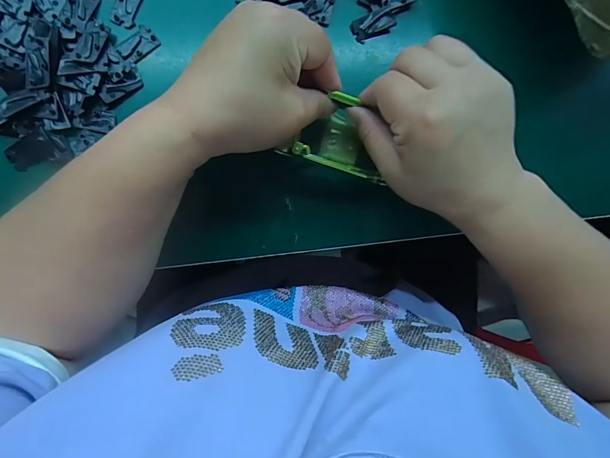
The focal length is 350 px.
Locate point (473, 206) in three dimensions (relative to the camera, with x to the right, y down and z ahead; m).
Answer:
(0.112, -0.015, 0.239)

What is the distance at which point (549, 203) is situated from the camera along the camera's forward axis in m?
0.241

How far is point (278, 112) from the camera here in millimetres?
209

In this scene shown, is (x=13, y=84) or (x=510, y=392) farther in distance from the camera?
(x=13, y=84)

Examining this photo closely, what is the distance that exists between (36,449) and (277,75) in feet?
0.668

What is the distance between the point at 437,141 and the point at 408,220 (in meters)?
0.112

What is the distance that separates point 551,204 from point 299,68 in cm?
18.7

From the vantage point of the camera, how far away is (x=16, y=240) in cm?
19.8

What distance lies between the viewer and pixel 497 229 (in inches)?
9.53

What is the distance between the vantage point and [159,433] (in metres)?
0.142

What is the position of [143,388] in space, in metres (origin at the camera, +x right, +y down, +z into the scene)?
(-0.073, 0.073, 0.157)

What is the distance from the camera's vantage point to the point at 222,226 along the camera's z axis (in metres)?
0.289

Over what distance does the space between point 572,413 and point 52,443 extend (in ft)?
0.836

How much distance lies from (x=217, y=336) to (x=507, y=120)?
22.3 centimetres

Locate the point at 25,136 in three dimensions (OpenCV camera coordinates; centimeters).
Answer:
(-20.6, -6.8, 24.9)

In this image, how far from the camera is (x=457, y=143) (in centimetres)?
21.2

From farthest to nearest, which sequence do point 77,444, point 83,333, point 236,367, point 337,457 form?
point 83,333
point 236,367
point 337,457
point 77,444

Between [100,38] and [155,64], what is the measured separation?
0.040m

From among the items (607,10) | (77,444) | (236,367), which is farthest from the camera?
(607,10)

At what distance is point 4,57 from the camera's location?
0.779 feet

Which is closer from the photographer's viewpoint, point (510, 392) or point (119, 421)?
point (119, 421)

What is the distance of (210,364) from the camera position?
0.175 m

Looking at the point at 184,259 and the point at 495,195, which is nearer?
the point at 495,195
